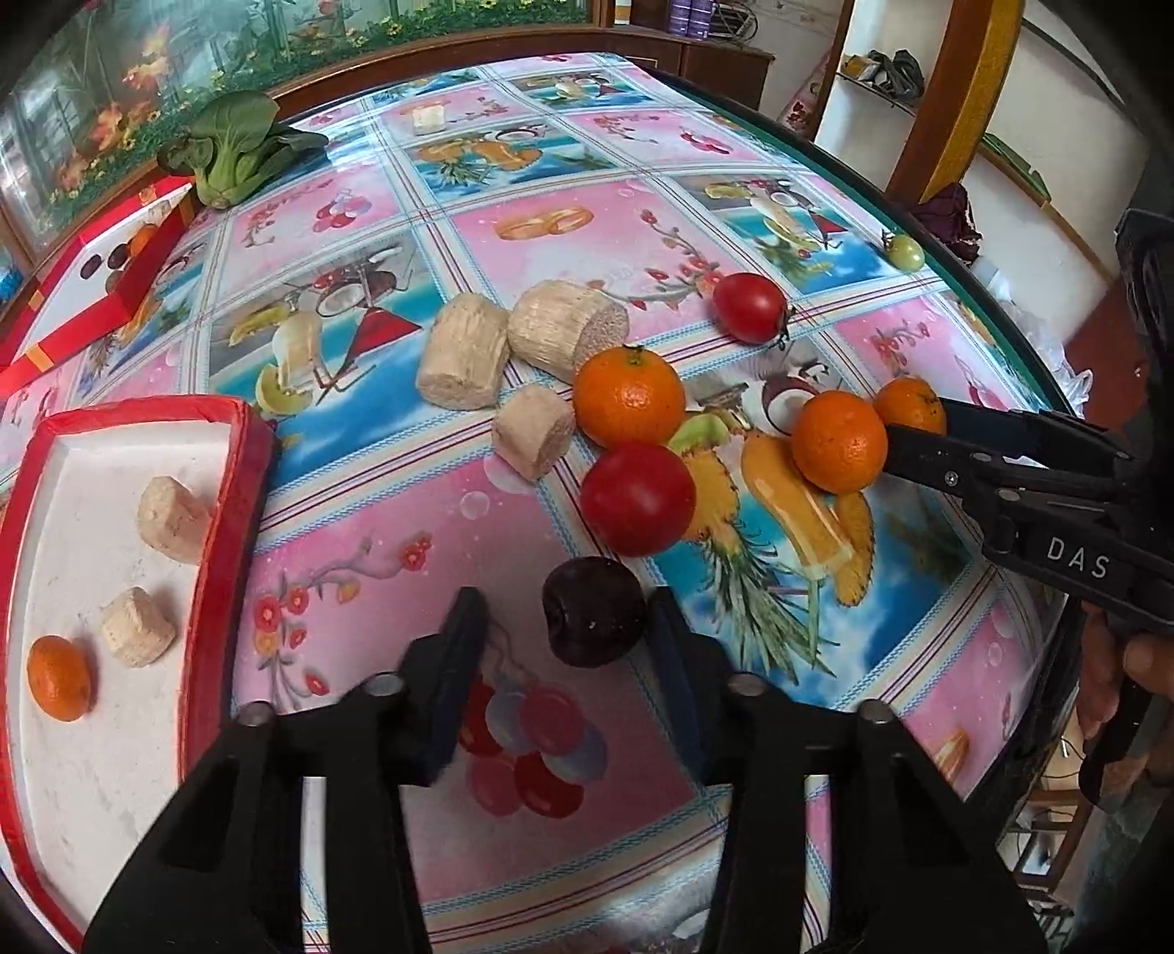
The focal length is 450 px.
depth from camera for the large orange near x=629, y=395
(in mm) 127 mm
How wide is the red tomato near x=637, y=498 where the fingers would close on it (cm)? 3.1 cm
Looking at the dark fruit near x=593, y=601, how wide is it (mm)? 25 mm
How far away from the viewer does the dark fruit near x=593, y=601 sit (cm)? 10.6 cm
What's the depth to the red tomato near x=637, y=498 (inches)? 4.5 in
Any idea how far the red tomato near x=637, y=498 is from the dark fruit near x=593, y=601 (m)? 0.029 m
